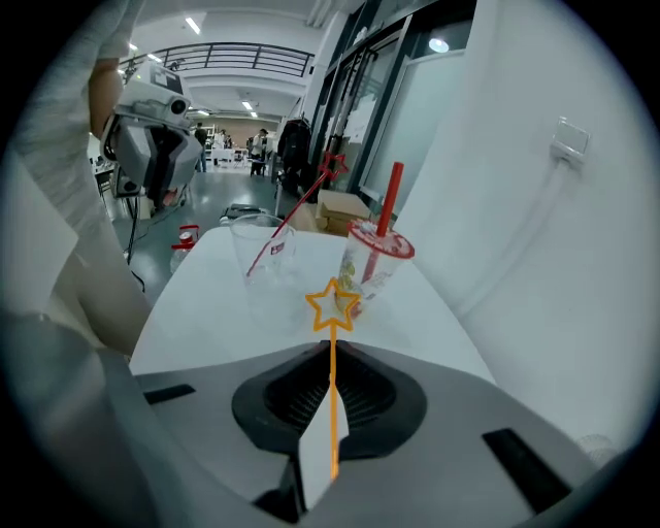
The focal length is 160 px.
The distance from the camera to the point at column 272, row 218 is 239 mm.
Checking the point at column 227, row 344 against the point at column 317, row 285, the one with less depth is the point at column 227, row 344.
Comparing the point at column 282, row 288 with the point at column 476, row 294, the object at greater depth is the point at column 476, row 294.
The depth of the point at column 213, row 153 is 3500 mm.
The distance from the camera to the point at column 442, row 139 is 336 mm.
